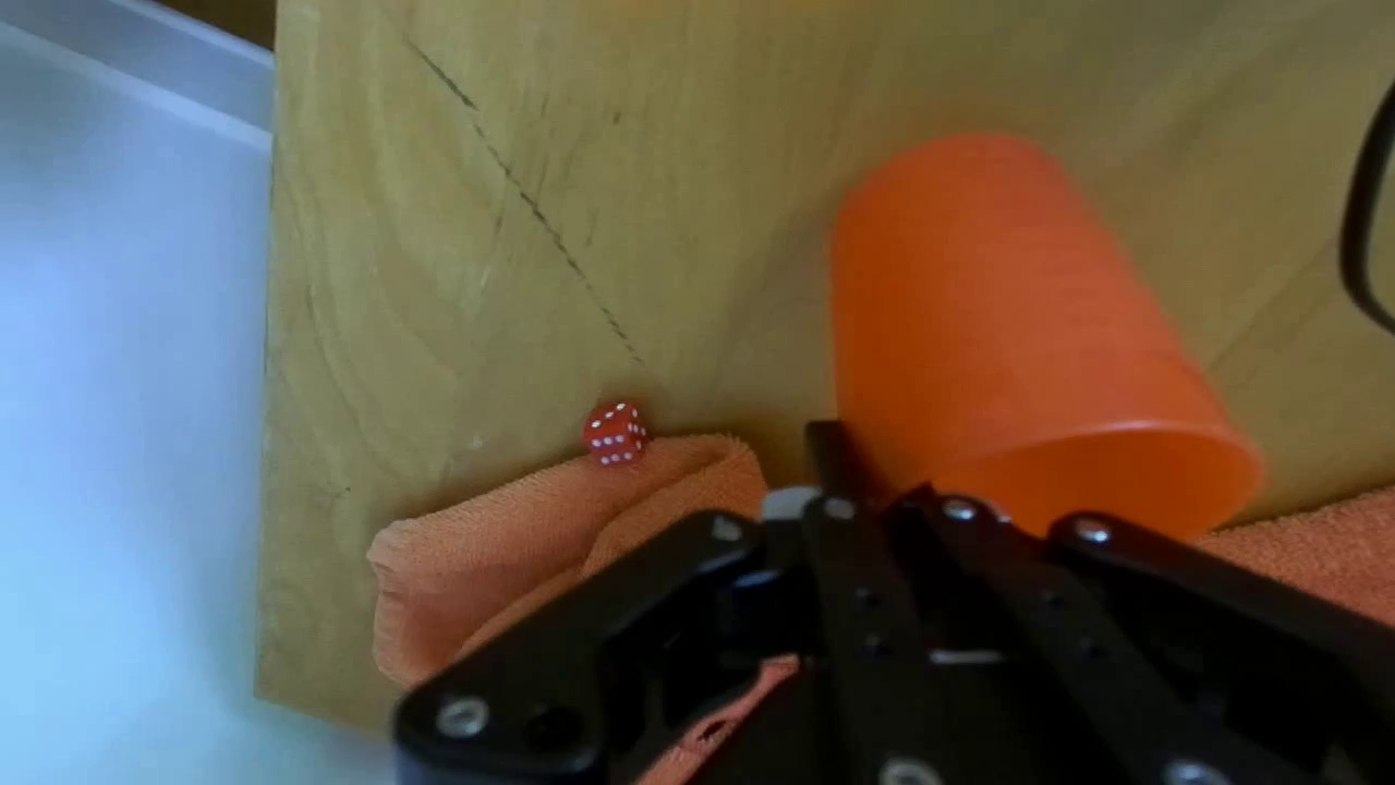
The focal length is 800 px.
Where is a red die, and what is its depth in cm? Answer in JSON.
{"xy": [616, 432], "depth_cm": 25.1}
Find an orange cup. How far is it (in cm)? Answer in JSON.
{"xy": [1003, 317], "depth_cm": 14.9}
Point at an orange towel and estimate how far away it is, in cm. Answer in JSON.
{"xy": [545, 568], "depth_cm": 29.1}
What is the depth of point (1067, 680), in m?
0.082
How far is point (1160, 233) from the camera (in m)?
0.204
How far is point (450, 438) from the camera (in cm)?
28.1
